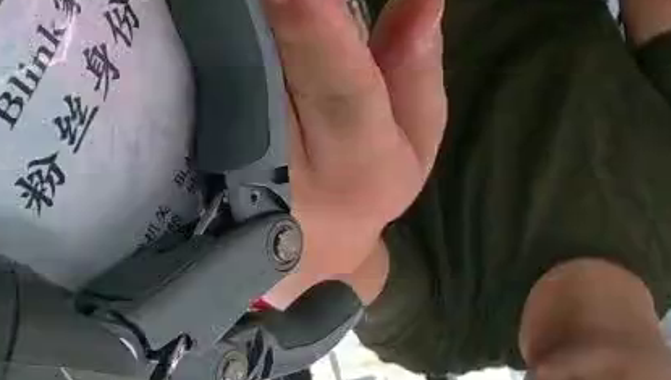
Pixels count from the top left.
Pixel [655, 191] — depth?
66.0 centimetres.
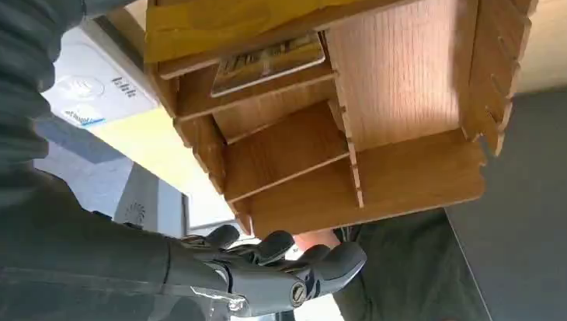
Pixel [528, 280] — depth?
29.2 centimetres.
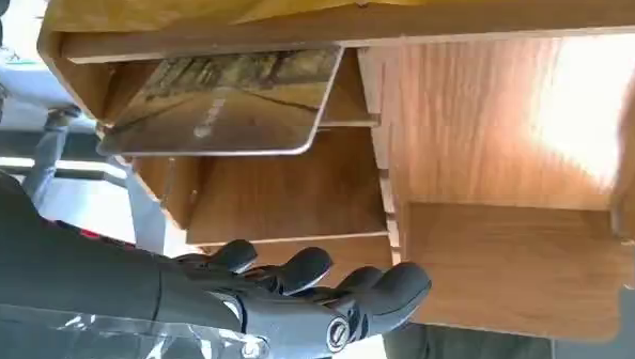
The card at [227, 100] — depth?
11.1 centimetres.
